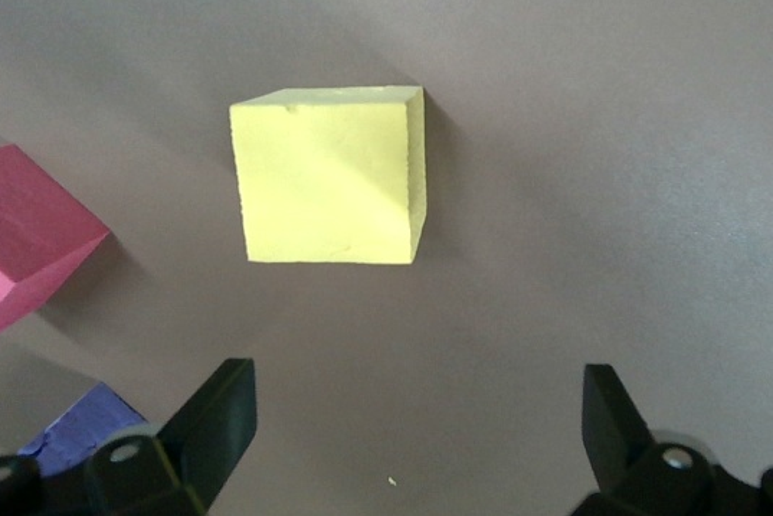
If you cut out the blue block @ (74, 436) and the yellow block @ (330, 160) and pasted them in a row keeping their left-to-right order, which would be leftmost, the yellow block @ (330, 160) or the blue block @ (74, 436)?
The blue block

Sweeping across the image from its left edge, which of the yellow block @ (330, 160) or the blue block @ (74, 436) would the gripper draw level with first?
The blue block

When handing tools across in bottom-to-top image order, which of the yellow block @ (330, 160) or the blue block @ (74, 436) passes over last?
The yellow block

